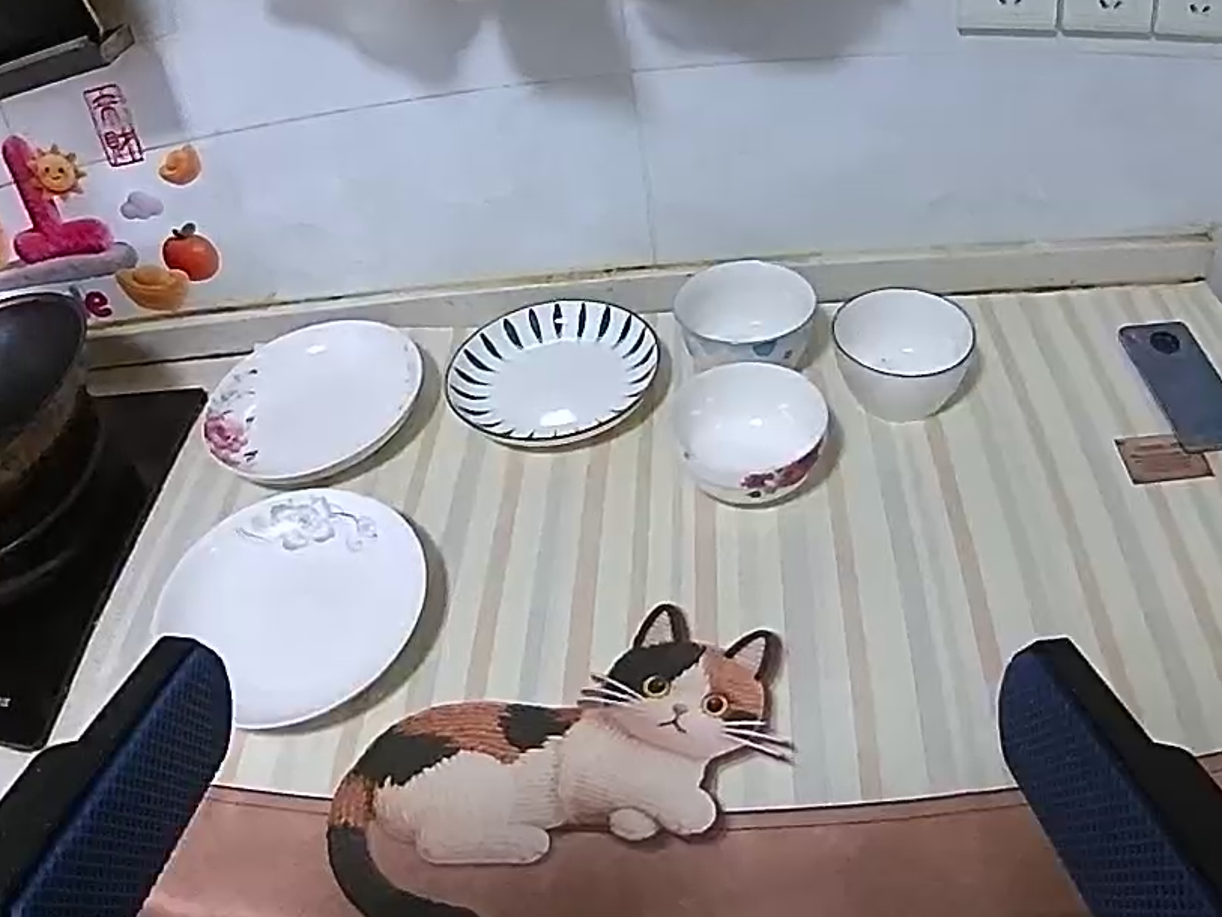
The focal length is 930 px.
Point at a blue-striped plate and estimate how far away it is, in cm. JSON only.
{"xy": [555, 370], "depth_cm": 80.3}
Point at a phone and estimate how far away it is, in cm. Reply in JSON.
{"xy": [1186, 385], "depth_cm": 67.6}
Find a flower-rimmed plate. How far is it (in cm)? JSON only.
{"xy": [317, 400], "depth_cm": 81.3}
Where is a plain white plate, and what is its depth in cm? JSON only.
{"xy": [295, 608], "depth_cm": 63.0}
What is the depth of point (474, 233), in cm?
81.4
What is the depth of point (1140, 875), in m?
0.074
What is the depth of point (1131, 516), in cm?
59.2
